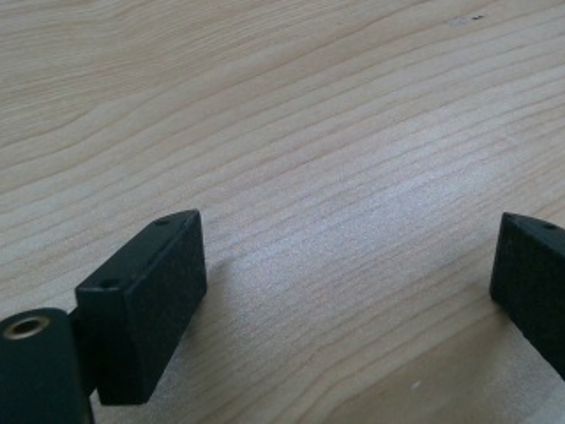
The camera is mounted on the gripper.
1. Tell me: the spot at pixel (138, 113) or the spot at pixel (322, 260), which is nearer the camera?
the spot at pixel (322, 260)
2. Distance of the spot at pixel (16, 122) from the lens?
around 14.0 cm
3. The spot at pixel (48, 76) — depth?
around 15.0 cm
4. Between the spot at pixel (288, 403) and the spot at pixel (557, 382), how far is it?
around 6.7 cm
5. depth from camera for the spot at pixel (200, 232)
around 9.1 cm
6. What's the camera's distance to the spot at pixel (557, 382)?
around 9.0 cm
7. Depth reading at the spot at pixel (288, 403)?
around 9.3 cm
